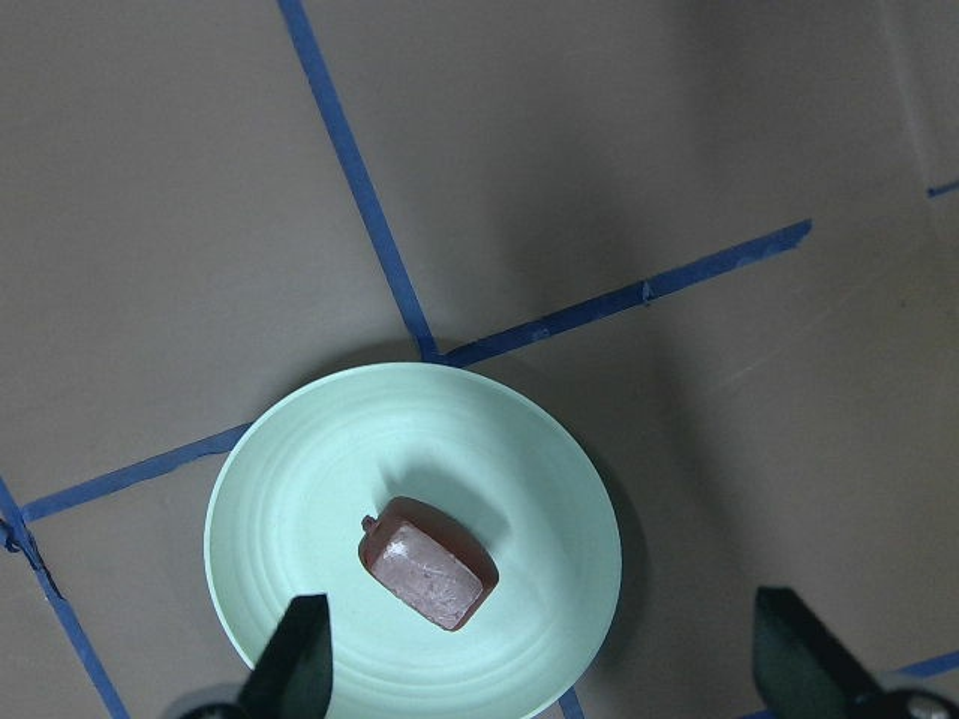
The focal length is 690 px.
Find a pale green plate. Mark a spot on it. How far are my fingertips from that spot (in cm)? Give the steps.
Where the fingertips would meet: at (537, 611), depth ≈ 16.0 cm
Pale green plate: at (298, 495), depth ≈ 34.6 cm
Ahead = object depth - fingertip depth = 34.6 - 16.0 = 18.6 cm
Right of the fingertips ≈ -10.4 cm
Down from the fingertips ≈ 0.9 cm
Distance = sqrt(ahead^2 + right^2 + down^2) = sqrt(18.6^2 + (-10.4)^2 + 0.9^2) = 21.3 cm
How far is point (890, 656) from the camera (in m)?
0.36
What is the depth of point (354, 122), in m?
0.32
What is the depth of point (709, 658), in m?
0.36
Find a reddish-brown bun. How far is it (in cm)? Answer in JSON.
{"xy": [430, 565], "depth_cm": 30.6}
